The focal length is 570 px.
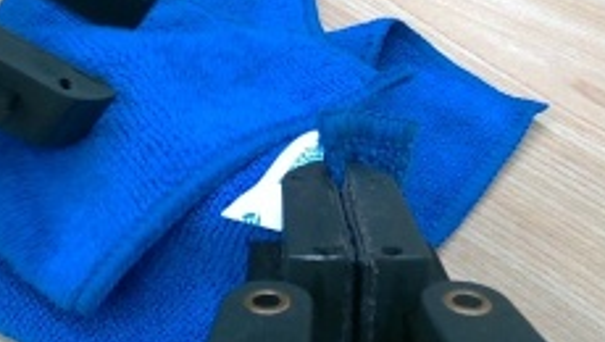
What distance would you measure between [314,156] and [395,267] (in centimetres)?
6.2

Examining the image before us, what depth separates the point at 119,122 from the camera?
14.9 cm

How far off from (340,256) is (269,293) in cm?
1.3

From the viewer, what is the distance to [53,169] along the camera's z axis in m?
0.148

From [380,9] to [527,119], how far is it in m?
0.076

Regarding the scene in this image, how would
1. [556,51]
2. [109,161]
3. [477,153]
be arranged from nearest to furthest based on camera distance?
[109,161]
[477,153]
[556,51]

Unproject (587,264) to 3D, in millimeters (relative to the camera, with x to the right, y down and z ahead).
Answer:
(79, 26, 161)

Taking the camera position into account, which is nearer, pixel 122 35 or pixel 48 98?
pixel 48 98

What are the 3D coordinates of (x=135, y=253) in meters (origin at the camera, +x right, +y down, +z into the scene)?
(-0.039, 0.019, 0.133)

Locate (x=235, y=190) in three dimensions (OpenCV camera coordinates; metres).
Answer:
(-0.017, 0.005, 0.141)

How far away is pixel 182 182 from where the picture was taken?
139 mm

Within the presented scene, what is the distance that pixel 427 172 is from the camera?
0.178 m

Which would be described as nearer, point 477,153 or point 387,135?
point 387,135

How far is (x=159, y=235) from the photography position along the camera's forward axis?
137 mm

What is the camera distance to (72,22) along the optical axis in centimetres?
17.7

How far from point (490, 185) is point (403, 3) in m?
0.092

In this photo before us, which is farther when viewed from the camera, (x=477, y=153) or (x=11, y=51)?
(x=477, y=153)

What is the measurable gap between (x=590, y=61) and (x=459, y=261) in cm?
10.1

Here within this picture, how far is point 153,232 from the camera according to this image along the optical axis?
135 mm

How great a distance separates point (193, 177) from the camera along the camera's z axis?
13.9 cm

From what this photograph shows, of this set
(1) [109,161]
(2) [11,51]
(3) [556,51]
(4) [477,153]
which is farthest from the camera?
(3) [556,51]

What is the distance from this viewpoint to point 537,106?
0.191 meters

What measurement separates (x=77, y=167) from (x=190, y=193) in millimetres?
33
